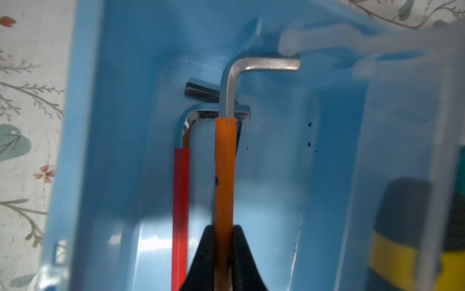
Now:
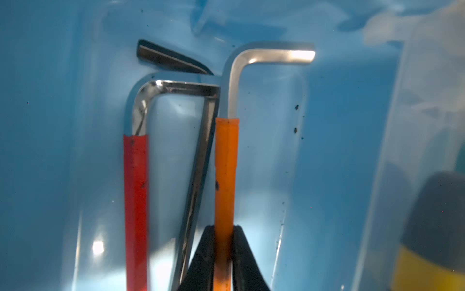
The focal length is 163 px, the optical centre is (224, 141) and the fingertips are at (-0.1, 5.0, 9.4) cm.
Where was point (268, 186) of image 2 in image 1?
[286, 193]
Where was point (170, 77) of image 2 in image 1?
[208, 107]
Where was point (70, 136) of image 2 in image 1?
[141, 151]
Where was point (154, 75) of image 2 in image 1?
[197, 106]
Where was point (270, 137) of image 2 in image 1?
[286, 150]
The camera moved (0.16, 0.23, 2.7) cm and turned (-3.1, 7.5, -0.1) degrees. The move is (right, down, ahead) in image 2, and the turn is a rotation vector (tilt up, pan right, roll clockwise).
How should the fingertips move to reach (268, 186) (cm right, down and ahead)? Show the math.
Match in image 1: (286, 193)
Lens distortion: small
With the camera's turn undone = (286, 193) rotated by (3.1, -7.5, 0.1) degrees = (262, 182)
Parallax in x = 262 - 268 = -6 px, too small to triangulate
Depth ≈ 12.7 cm
Right of the camera ≈ 3.5 cm
Down from the camera ≈ 3.3 cm
From the fingertips = (right, down, depth) - fingertips = (3.5, 3.3, 12.7) - (-0.1, 5.0, 9.4) = (3.6, -1.7, 3.3) cm
Is that point where the fingertips would close? no
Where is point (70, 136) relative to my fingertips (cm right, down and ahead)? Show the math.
Match in image 1: (141, 151)
Lens distortion: small
With the camera's turn undone = (141, 151) rotated by (3.1, -7.5, 0.1) degrees = (112, 142)
Parallax in x = 112 - 70 = 42 px
Pixels from centre = 112 - 224 = -112 px
Depth = (focal length · move right - pixels from centre · move ahead) / parallax = (163 · 0.16 - (-112) · 2.7) / 42 = (26.08 - (-302.4)) / 42 = 328.48 / 42 = 7.8 cm
Right of the camera = (x - centre x) · depth / focal length = (70 - 224) · 7.8 / 163 = -7.4 cm
Down from the camera = (y - centre y) · depth / focal length = (136 - 141) · 7.8 / 163 = -0.2 cm
From the fingertips = (right, down, depth) - fingertips = (-7.4, -0.2, 7.8) - (-0.1, 5.0, 9.4) = (-7.3, -5.2, -1.6) cm
Is that point where the fingertips would close? no
